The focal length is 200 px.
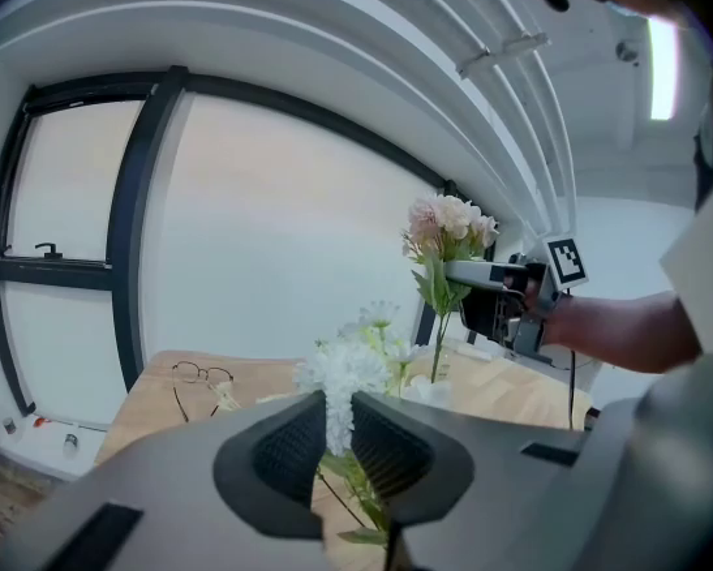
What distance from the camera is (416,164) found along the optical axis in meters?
1.118

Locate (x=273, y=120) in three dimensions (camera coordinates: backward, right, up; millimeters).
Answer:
(-706, -359, 768)

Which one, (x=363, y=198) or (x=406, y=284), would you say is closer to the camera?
(x=363, y=198)

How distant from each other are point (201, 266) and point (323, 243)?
22.36 inches

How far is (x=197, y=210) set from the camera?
620mm

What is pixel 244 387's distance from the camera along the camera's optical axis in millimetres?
365

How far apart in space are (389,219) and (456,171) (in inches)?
22.94

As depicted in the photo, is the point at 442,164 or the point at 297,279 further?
the point at 442,164

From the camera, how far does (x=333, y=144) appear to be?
2.903 feet

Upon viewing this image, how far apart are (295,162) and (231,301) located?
70.3 centimetres

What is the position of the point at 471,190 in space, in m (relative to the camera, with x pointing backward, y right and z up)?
(-1.340, 0.880, 0.716)

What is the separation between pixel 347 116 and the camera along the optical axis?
2.649ft

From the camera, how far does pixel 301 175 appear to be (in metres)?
0.833

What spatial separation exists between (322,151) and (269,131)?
0.895ft

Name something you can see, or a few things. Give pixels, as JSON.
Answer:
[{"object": "big window", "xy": [61, 261]}]

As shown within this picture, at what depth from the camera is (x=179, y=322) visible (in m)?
0.634

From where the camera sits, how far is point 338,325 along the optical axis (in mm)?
1067

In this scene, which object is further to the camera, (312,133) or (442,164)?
(442,164)
